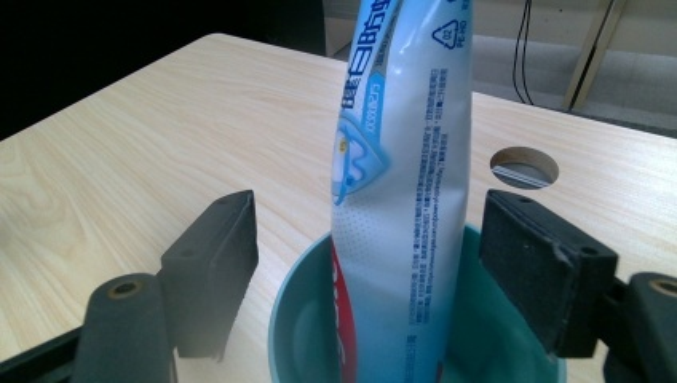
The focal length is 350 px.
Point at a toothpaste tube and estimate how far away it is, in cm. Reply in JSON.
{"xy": [401, 169], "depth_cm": 10.3}
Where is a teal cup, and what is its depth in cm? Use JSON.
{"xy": [497, 355], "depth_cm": 13.6}
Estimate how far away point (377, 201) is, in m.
0.109
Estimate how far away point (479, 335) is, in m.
0.145
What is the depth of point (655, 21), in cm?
96.0
